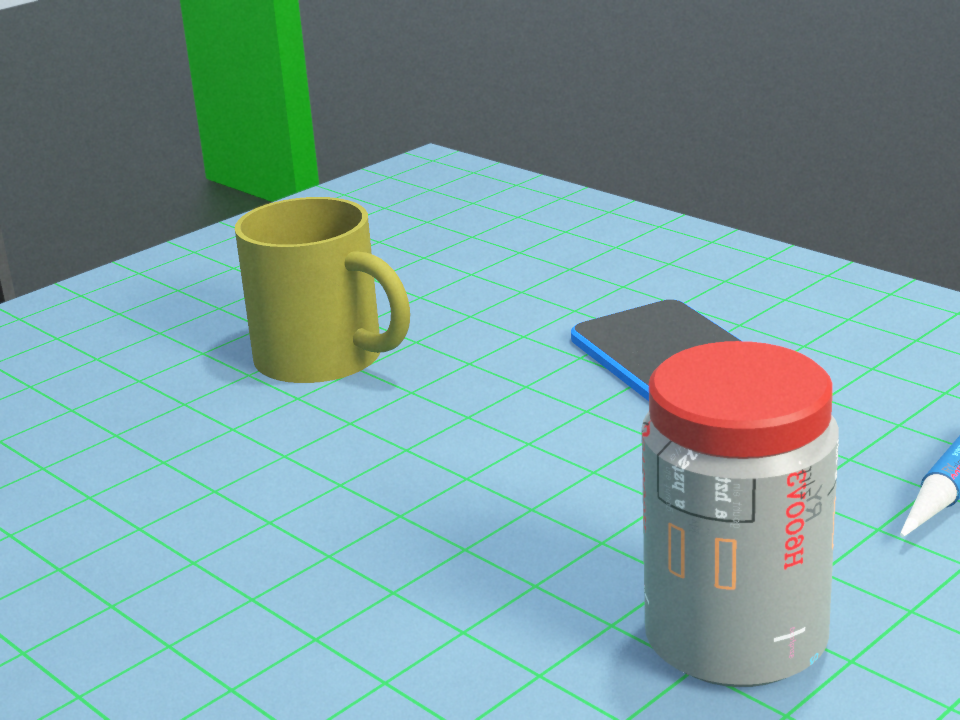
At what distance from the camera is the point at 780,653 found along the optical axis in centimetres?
57.1

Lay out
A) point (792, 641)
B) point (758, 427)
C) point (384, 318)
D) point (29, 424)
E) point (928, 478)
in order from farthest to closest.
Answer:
point (384, 318) > point (29, 424) > point (928, 478) > point (792, 641) > point (758, 427)

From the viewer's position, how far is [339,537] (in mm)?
691

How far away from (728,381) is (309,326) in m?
0.309

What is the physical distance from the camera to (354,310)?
2.684ft

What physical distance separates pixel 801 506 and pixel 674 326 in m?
0.302

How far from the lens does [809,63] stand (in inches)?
172.21

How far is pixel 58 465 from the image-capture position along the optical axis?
0.763 m

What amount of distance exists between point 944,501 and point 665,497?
0.174 metres

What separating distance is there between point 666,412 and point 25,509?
0.334 m

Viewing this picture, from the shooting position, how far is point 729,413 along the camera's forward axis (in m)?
0.536

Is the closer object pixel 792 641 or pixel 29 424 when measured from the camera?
pixel 792 641

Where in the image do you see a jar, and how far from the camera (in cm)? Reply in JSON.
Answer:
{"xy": [739, 512], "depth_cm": 54.2}

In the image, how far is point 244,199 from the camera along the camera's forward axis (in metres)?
3.684

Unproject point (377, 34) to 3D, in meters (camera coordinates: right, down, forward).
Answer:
(-0.321, -1.019, 4.928)

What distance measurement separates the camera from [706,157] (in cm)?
374.8

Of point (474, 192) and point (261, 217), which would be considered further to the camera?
point (474, 192)

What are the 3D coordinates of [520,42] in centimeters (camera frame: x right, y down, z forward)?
(12.2, -95.7, 474.5)
